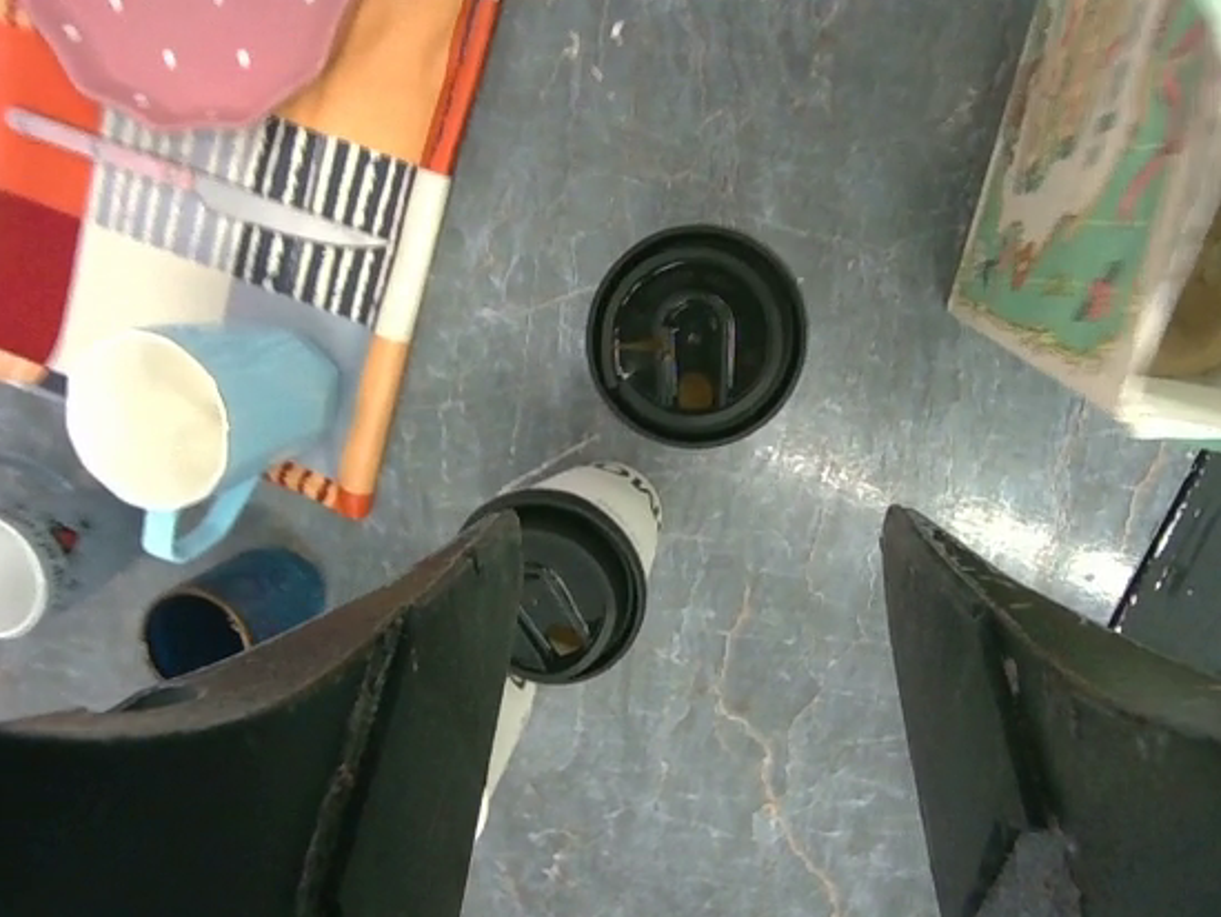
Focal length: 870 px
Tell me the width of the black lid located at x=700, y=311 in the real world. Reply in plain English.
In reality, the black lid located at x=700, y=311 is 8.6 cm wide.
If I'm looking through this camera, how far away is the black lid located at x=700, y=311? Reply in plain English.
The distance between the camera and the black lid located at x=700, y=311 comes out to 33.8 cm.
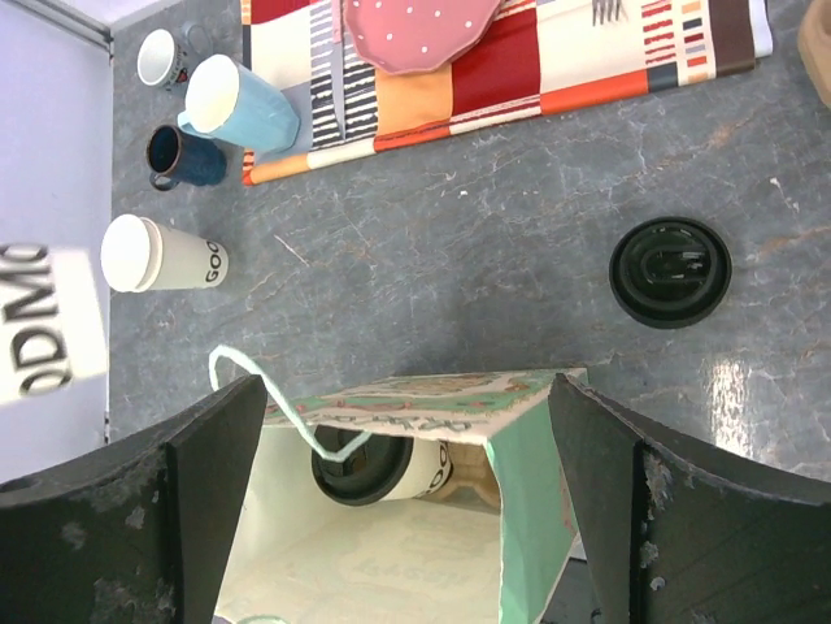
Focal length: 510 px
Tell me the width of the cup located at x=146, y=254 in the real world. Reply in plain English.
In reality, the cup located at x=146, y=254 is 7.3 cm wide.
If I'm looking through this camera, how far away is the lid located at x=670, y=269? Reply in plain English.
The distance between the camera and the lid located at x=670, y=269 comes out to 39.5 cm.
